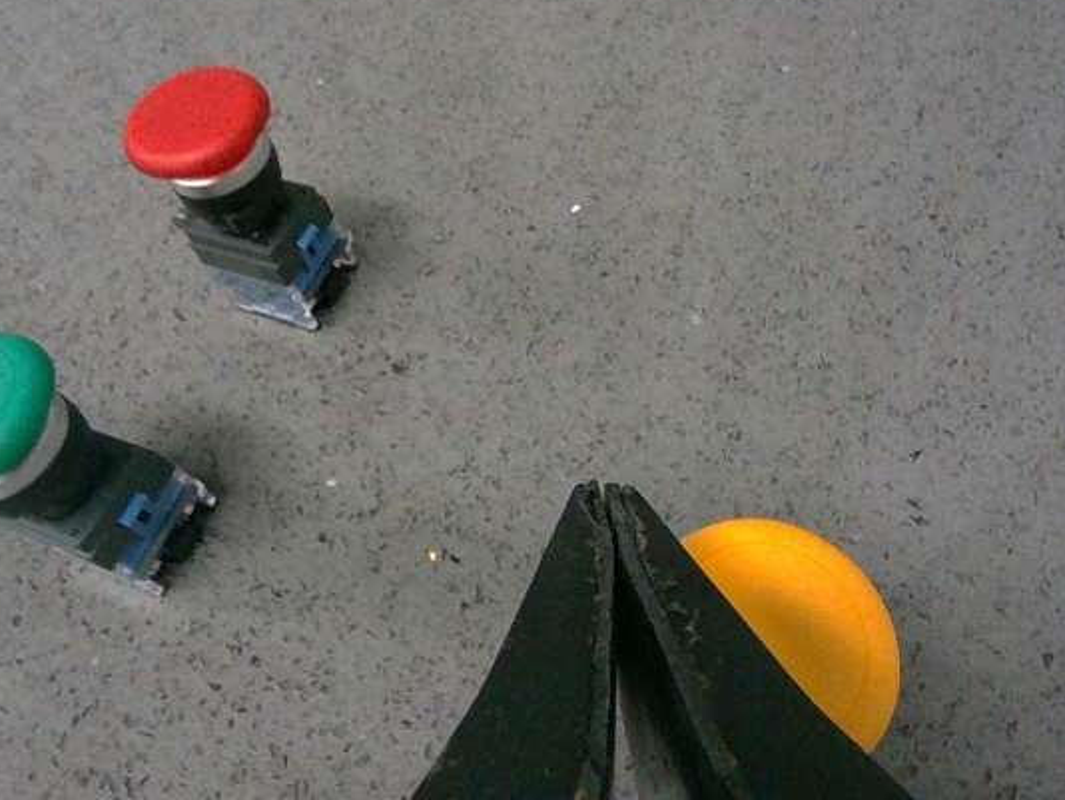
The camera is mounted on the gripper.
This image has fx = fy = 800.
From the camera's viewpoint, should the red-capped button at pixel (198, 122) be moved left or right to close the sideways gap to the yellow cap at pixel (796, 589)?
Right.
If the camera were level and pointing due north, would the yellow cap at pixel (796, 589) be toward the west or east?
East.
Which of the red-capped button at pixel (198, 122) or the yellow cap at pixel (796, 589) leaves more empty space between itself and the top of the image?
The yellow cap.
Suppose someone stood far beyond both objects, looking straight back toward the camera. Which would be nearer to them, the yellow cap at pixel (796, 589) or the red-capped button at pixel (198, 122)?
The red-capped button.
